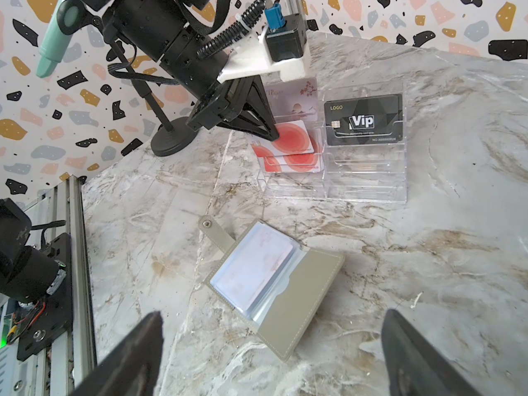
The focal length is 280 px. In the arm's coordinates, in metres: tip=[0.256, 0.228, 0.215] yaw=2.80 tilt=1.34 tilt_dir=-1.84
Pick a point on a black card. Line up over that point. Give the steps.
Black card: pixel (362, 121)
Spot straight below the gripper: below the picture
Offset right in the picture ≈ 0.074 m
Offset up in the picture ≈ 0.239 m
Picture right, in the arm's axes = (cos(yaw), sin(yaw)) = (cos(2.80), sin(2.80)) = (-0.942, 0.335)
Picture up, in the arm's axes = (-sin(yaw), cos(yaw)) = (-0.335, -0.942)
Move = offset right × picture right + offset up × picture up = 0.074 × (-0.942, 0.335) + 0.239 × (-0.335, -0.942) = (-0.150, -0.200) m
Target = tip + move = (0.256, 0.228) + (-0.150, -0.200) = (0.106, 0.028) m
Length of the move = √((-0.150)² + (-0.200)²) = 0.250 m
Already lined up (within 0.02 m)? 0.250 ≥ 0.02, so no
